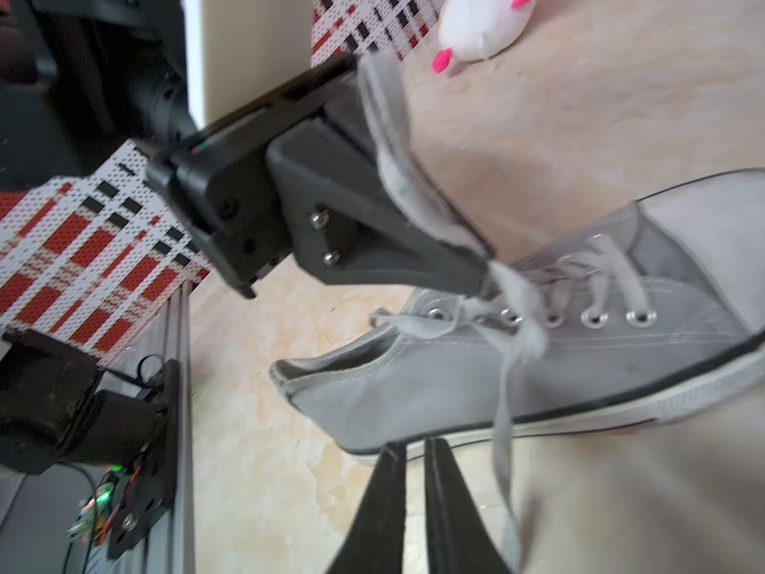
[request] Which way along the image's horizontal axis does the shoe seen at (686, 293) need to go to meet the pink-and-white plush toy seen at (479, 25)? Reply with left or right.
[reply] left
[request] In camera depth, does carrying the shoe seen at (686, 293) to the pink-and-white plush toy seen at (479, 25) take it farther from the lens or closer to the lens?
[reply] farther
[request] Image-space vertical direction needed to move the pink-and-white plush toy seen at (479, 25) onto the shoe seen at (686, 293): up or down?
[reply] down
